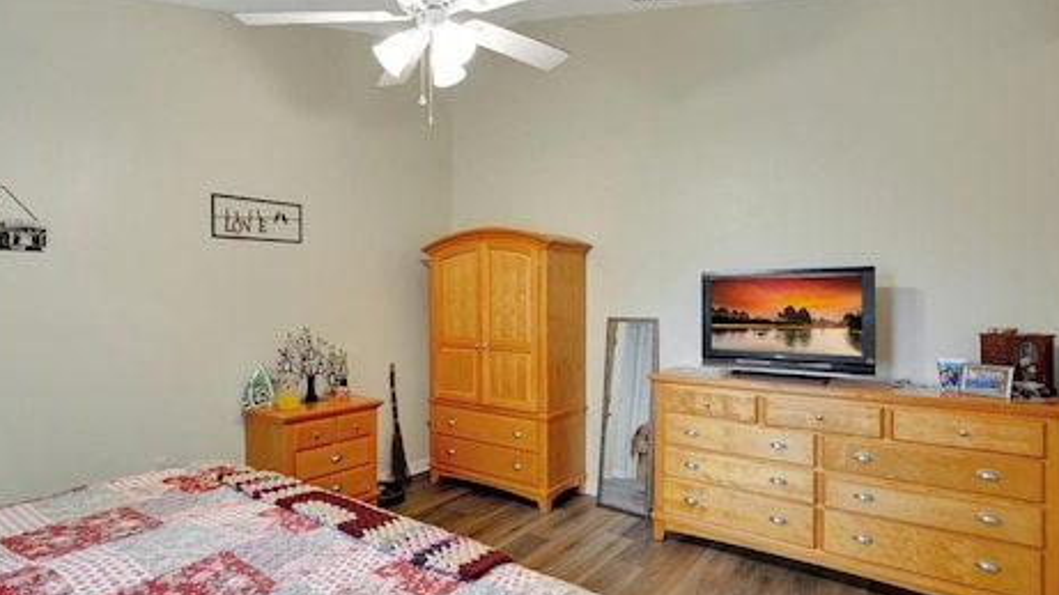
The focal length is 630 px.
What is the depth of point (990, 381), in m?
2.62
